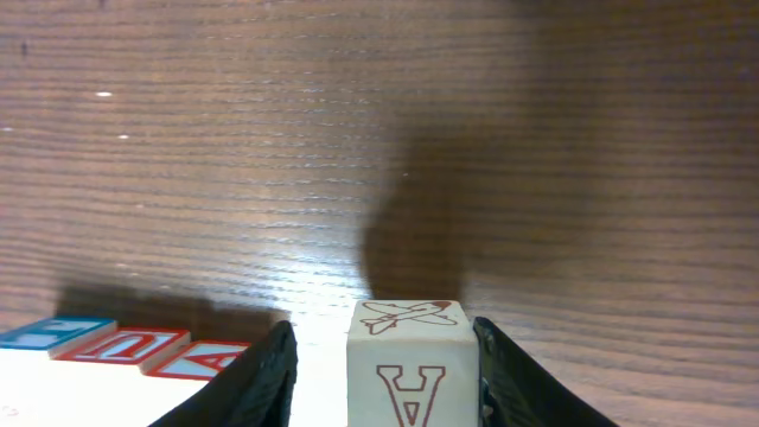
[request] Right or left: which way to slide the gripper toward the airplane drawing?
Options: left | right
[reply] right
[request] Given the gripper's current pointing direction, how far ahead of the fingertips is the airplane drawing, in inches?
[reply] 0.4 inches
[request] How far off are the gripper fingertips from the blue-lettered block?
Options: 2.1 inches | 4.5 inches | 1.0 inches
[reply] 4.5 inches
